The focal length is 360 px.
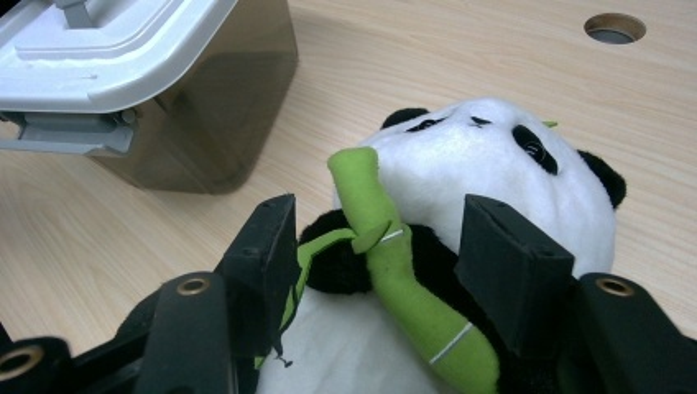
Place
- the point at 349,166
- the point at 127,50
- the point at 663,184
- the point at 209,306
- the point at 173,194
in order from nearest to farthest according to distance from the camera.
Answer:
the point at 209,306
the point at 349,166
the point at 127,50
the point at 663,184
the point at 173,194

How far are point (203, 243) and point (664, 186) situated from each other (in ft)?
1.098

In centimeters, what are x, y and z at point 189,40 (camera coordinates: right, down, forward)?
(-8.6, -8.6, 19.4)

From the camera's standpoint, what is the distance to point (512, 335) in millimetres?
75

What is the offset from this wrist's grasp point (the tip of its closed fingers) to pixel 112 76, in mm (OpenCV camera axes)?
(-131, -69, 72)

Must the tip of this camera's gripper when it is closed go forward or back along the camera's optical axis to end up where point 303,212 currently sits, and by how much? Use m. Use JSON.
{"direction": "forward", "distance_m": 0.167}

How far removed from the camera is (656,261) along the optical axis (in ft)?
0.711

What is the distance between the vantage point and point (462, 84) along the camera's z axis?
1.074ft

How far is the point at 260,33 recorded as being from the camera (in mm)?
294

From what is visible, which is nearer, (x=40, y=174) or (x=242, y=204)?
(x=242, y=204)

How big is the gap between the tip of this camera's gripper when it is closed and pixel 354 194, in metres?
0.010

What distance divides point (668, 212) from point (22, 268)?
487mm

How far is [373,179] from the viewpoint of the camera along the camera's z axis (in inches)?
4.71

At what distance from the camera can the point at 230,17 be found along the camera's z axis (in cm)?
25.0

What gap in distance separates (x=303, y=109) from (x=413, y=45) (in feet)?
0.445

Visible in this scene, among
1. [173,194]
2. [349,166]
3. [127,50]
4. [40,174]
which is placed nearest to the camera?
[349,166]

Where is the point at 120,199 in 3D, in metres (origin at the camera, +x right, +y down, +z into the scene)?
(-0.204, 0.003, 0.319)

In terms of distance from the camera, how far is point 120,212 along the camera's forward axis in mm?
311

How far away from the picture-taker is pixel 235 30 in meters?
0.260

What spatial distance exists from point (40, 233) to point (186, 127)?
0.200 meters

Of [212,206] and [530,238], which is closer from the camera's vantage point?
[530,238]

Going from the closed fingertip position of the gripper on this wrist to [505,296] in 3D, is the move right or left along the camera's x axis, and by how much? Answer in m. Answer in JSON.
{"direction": "right", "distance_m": 0.025}

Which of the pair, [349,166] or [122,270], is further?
[122,270]

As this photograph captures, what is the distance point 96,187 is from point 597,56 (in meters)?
0.475

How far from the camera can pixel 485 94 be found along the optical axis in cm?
31.6

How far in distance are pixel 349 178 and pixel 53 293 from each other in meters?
0.291

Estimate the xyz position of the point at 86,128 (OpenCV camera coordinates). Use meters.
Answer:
(-0.153, -0.040, 0.208)
